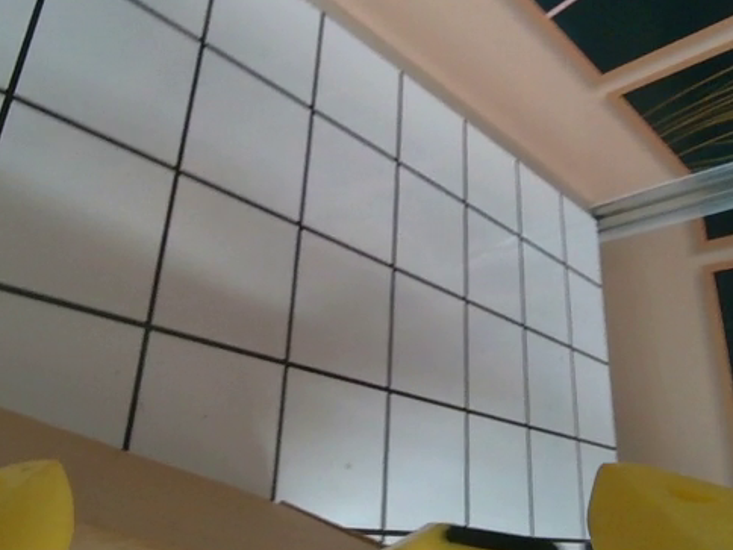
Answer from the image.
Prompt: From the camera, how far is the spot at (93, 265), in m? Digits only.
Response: 0.310

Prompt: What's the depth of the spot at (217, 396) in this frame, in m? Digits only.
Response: 0.349

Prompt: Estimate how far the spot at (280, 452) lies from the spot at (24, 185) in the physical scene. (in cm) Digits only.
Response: 21.4

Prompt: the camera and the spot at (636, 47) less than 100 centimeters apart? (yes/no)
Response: Yes

